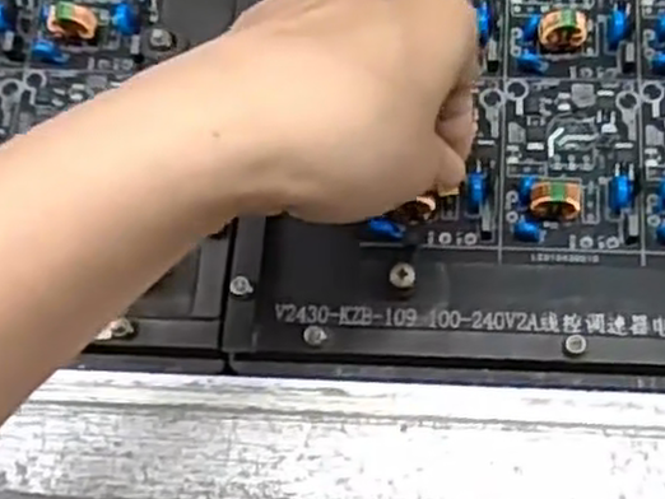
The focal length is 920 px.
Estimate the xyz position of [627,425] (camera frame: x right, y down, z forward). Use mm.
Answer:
(88, 53, 264)

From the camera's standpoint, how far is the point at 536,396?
10.75 inches

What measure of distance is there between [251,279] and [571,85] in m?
0.129

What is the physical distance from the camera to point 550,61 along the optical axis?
1.048 feet

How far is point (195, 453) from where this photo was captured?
0.278 meters

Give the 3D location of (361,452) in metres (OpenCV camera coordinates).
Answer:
(0.009, 0.060, 0.270)

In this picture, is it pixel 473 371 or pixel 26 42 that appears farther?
pixel 26 42

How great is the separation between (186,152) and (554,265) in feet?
0.491

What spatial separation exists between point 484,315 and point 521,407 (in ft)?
0.114

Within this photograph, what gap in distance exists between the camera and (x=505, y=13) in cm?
32.8

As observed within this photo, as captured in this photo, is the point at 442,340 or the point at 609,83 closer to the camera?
the point at 442,340

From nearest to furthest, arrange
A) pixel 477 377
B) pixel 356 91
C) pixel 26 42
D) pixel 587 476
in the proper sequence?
pixel 356 91 < pixel 587 476 < pixel 477 377 < pixel 26 42

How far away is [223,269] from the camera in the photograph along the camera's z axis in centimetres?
30.0

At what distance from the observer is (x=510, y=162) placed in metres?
0.309

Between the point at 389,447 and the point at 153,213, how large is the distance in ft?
0.385

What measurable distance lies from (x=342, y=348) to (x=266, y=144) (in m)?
0.108

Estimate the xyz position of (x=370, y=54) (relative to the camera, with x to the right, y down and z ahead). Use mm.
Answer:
(9, -45, 215)

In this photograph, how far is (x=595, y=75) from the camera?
0.315m

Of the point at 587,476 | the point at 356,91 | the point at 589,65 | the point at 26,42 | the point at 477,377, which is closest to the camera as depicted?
the point at 356,91

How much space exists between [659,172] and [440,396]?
0.106 m

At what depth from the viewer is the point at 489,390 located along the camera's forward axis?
0.908ft

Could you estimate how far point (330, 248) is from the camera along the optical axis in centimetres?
31.2

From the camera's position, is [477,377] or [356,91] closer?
[356,91]
